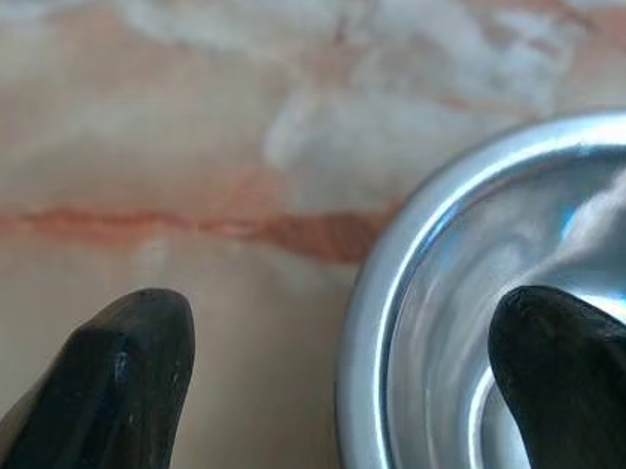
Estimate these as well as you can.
the surface at (495,63) range from camera - 7.9 inches
the surface at (401,258) range from camera - 4.4 inches
the surface at (134,63) range from camera - 7.7 inches
the surface at (525,423) range from camera - 3.6 inches
the surface at (479,115) range from camera - 7.4 inches
the surface at (464,314) range from camera - 5.4 inches
